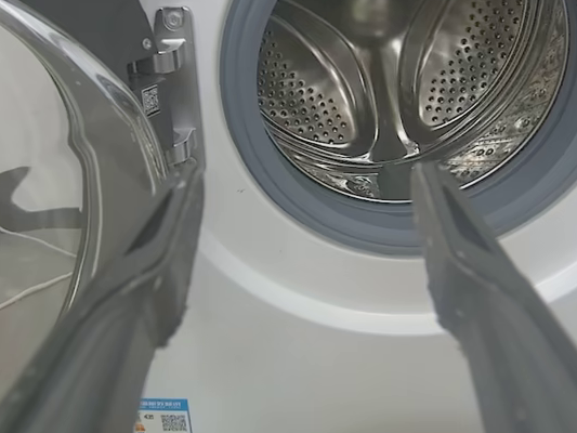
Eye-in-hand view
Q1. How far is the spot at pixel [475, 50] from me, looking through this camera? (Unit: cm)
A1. Roughly 78 cm

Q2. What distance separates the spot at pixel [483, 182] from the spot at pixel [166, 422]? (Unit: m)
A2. Roughly 0.43 m

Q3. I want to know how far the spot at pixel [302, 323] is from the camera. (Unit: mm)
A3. Roughly 537 mm

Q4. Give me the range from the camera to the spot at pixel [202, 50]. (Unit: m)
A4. Roughly 0.42 m

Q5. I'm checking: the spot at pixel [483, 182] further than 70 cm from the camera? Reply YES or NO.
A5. NO

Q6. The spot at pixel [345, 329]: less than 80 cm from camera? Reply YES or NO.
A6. YES

